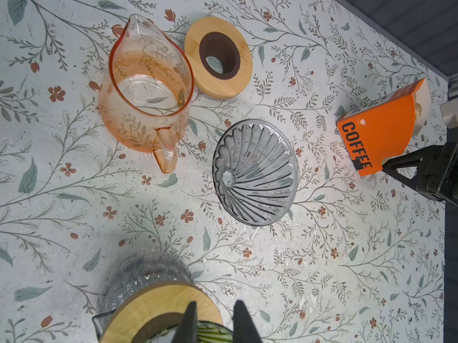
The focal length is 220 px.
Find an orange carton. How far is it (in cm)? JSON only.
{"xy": [379, 132], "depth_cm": 35.4}
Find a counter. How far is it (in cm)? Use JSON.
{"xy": [7, 198], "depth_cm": 21.8}
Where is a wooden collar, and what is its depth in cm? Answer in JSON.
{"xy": [140, 315], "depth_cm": 16.1}
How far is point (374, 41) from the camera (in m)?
0.46
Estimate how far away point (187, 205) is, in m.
0.29
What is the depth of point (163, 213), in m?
0.28
